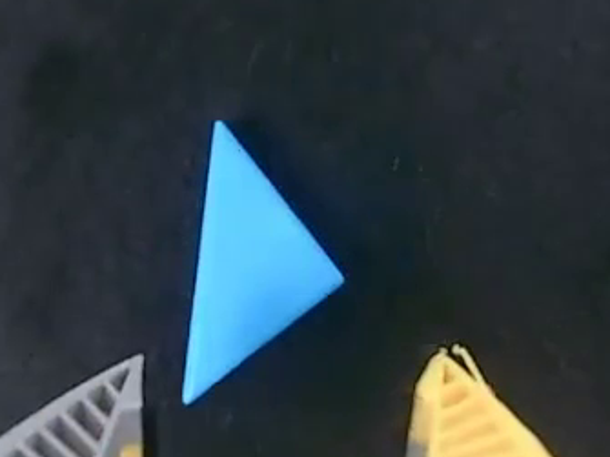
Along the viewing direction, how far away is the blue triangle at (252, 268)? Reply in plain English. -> Roughly 13.1 cm.
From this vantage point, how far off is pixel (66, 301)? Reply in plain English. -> Looks like 13.3 cm.
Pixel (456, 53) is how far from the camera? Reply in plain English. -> It's about 13.4 cm away.
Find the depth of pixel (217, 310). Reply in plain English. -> Looks like 13.0 cm.
